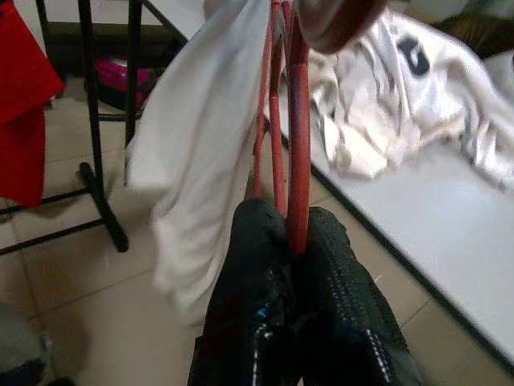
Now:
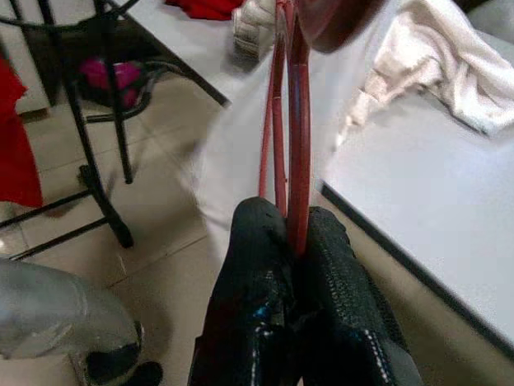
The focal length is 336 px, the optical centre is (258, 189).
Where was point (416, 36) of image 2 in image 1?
[449, 91]
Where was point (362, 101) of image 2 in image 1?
[399, 147]
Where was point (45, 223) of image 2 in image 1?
[39, 219]
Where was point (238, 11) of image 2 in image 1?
hidden
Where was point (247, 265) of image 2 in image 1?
on the gripper
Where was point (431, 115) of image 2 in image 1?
[457, 167]
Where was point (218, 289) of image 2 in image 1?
on the gripper
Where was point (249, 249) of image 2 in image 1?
on the gripper
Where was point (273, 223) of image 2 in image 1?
on the gripper
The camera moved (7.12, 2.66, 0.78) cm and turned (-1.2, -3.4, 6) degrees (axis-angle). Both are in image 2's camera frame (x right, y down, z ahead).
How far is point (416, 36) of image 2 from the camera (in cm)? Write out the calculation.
Same point in image 1: (449, 91)
Lens distortion: small
Without the rotation = (449, 91) rotated by (1.2, 3.4, -6) degrees = (465, 58)
Shift in x = 465 - 416 = 49 px
Pixels from centre = 465 - 258 = 207 px
Depth = (focal length * move right - pixels from centre * move ahead) / shift = (336 * 7.12 - 207 * 0.78) / 49 = (2392.32 - 161.46) / 49 = 2230.86 / 49 = 45.5 cm
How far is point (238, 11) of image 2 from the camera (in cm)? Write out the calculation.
Same point in image 1: hidden, so can't triangulate
Estimated depth ~ 44.7 cm
